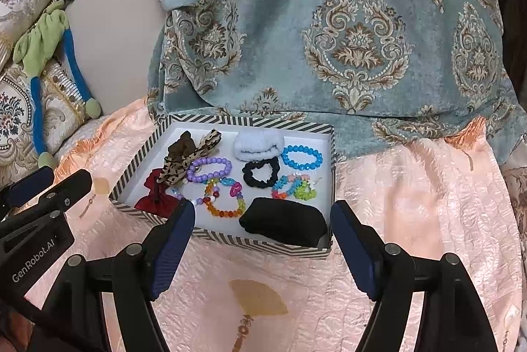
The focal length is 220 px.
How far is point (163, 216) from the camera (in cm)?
28.5
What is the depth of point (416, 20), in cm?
28.5
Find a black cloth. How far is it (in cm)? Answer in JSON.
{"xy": [292, 223], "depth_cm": 24.8}
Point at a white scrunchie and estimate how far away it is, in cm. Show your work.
Location: (260, 144)
Opposite edges: (233, 145), (283, 145)
Size in the image = 283 − 233 = 50 px
Physical size ≈ 8.2 cm
Distance = focal length × physical size ÷ size in the image = 220 × 8.2 ÷ 50 = 36.1 cm
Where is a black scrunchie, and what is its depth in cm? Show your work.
Location: (248, 170)
Opposite edges: (243, 178), (279, 170)
Size in the image = √((279 − 243)² + (178 − 170)²) = 37 px
Physical size ≈ 5.6 cm
Distance = focal length × physical size ÷ size in the image = 220 × 5.6 ÷ 37 = 33.3 cm
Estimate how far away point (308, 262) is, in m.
0.24
